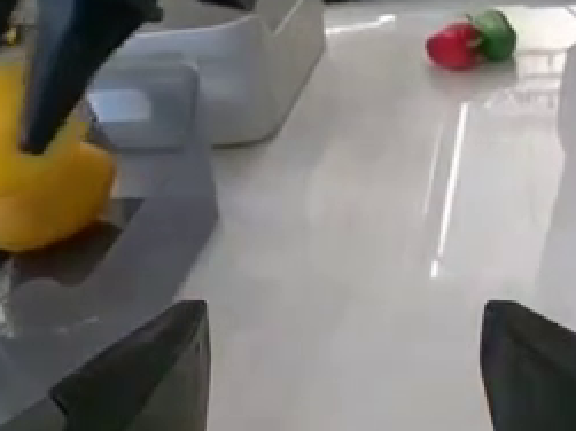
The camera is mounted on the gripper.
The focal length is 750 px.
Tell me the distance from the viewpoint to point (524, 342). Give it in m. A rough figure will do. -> 0.09 meters
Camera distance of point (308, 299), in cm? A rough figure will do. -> 34 centimeters
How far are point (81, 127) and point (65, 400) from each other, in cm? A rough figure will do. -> 33 centimeters
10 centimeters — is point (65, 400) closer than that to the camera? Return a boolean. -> true
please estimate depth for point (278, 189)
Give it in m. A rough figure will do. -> 0.42 meters
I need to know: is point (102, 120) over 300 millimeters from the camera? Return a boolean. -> true
